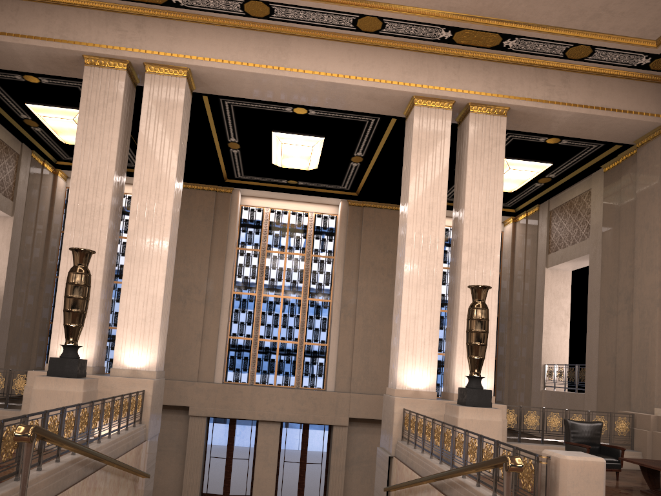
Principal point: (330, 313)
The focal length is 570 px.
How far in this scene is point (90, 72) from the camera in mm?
9745

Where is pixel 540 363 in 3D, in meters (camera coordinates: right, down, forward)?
(5.59, 1.33, 15.12)

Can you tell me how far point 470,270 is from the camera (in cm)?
1012

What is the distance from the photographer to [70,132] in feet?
43.0

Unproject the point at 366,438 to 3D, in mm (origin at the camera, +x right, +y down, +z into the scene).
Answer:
(1050, 3676, 16661)

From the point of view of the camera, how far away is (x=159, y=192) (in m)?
9.68

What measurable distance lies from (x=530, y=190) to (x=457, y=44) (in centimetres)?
621

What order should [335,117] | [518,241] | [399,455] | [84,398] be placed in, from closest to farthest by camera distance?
[84,398] < [399,455] < [335,117] < [518,241]

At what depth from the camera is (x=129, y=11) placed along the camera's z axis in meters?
9.72

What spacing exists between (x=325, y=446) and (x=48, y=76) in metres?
11.3

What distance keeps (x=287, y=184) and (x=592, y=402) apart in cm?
978

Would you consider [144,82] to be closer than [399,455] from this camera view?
No

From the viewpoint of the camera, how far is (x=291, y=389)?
15.9 m

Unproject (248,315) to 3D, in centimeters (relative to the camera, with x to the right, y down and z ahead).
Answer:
(-244, 6, 1697)

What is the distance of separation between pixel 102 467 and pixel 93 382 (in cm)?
185

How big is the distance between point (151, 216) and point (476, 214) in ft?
18.6

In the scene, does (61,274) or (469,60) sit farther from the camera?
(469,60)

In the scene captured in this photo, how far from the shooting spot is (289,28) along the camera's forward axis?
9945mm

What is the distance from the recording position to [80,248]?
8073mm

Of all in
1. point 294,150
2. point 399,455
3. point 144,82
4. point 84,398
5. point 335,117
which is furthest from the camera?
point 294,150

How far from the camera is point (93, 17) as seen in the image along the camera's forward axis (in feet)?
31.7

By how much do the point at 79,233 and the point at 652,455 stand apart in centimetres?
1050
